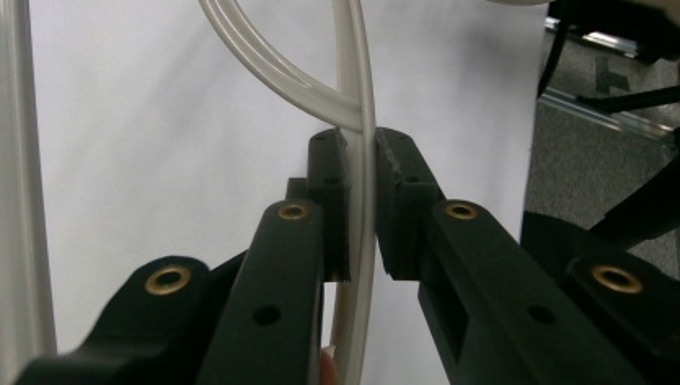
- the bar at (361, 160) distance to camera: 10.9 centimetres
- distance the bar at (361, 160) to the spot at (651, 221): 43.3 centimetres
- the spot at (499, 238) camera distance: 7.1 centimetres
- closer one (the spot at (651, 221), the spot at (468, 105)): The spot at (468, 105)
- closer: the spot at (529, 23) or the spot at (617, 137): The spot at (529, 23)
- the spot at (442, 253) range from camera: 7.4 centimetres
